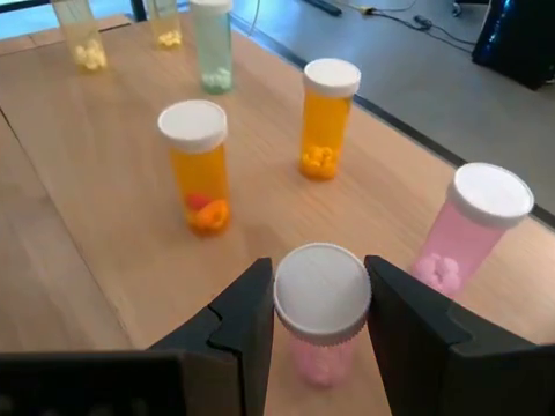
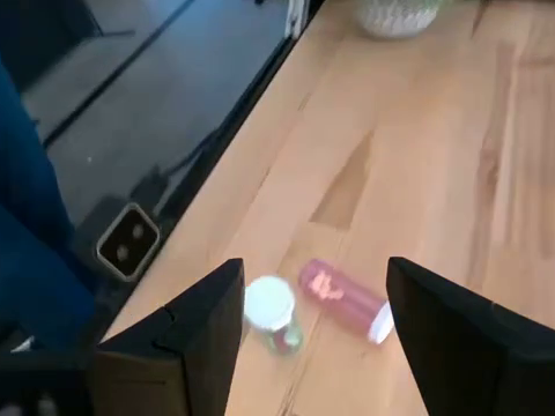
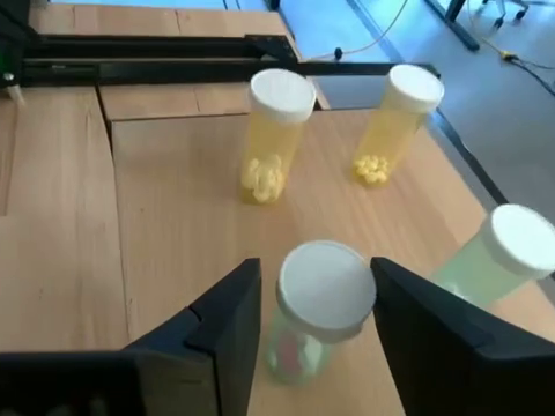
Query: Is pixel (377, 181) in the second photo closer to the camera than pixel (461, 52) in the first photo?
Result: Yes
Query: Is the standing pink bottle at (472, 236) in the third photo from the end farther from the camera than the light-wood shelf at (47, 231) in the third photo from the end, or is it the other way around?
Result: The light-wood shelf
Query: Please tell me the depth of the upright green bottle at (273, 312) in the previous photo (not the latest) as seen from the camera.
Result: About 18.6 cm
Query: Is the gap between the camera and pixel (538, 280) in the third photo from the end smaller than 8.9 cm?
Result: No
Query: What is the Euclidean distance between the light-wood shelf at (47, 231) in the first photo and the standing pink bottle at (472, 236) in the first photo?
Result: About 37.3 cm
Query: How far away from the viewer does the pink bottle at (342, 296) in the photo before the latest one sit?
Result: About 23.9 cm
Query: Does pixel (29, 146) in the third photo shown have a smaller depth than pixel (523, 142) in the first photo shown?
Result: Yes
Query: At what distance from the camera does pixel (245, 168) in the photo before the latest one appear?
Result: About 32.9 cm
